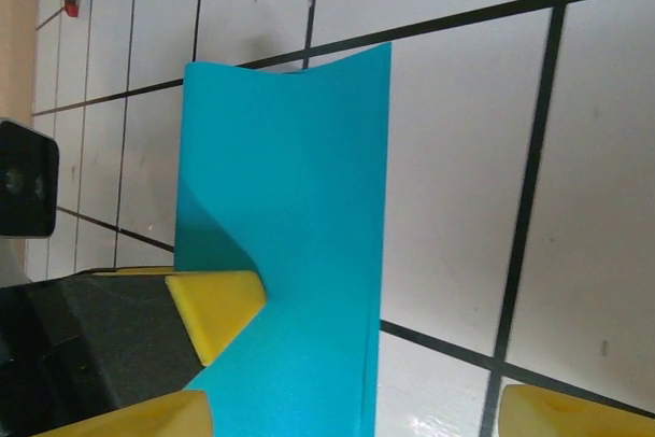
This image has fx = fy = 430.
jaw tips to the teal paper sheet at pixel column 283, row 167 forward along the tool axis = 10 centimeters
Gripper-view vertical move to the teal paper sheet at pixel column 283, row 167 = up
the teal paper sheet at pixel column 283, row 167 horizontal offset from tool tip = left 3 centimeters
